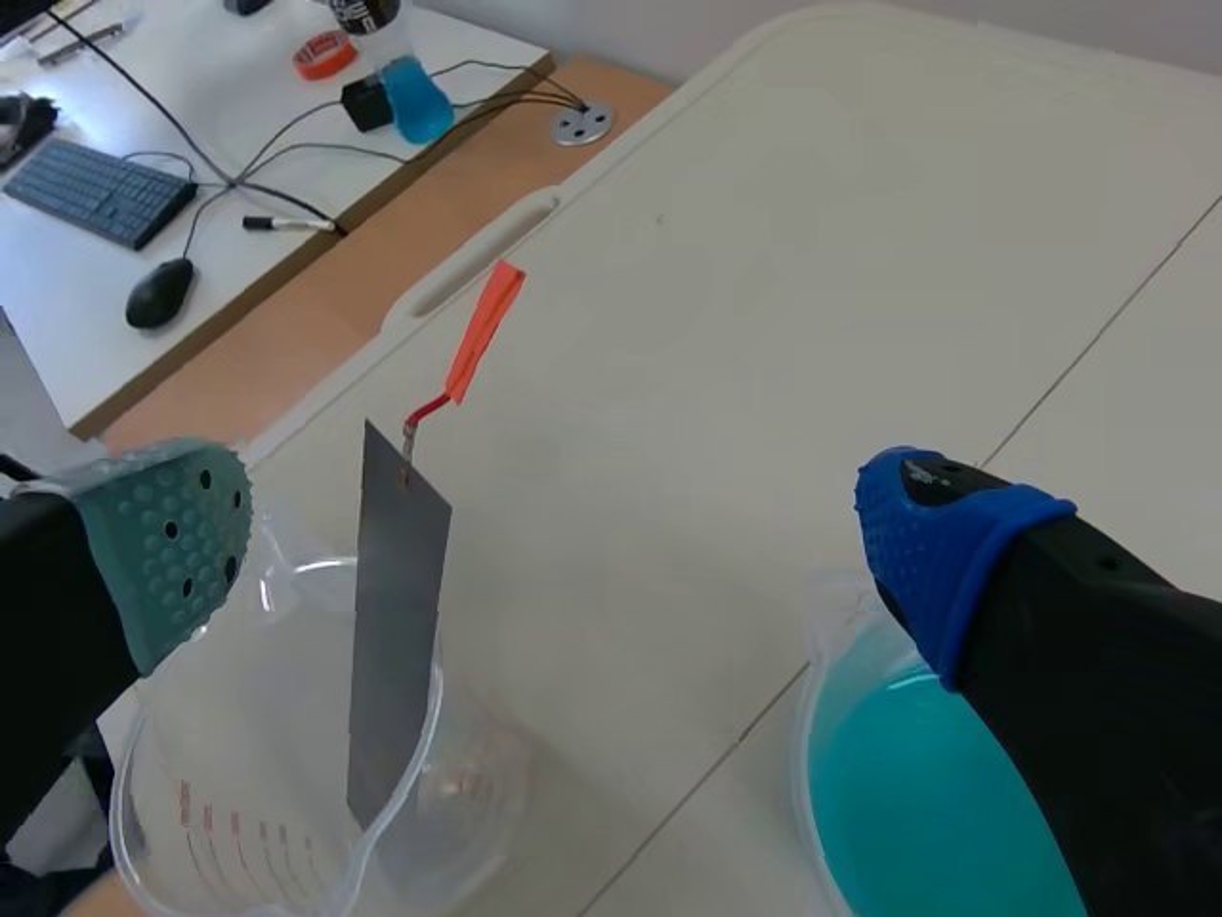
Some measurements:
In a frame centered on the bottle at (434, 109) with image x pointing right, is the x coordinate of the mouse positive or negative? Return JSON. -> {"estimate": "negative"}
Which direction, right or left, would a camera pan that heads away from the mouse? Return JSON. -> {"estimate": "right"}
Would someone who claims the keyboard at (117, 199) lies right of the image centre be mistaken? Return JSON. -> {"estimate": "yes"}
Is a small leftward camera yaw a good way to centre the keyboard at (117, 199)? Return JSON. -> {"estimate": "yes"}
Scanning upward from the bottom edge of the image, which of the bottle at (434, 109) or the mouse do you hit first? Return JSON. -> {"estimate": "the mouse"}
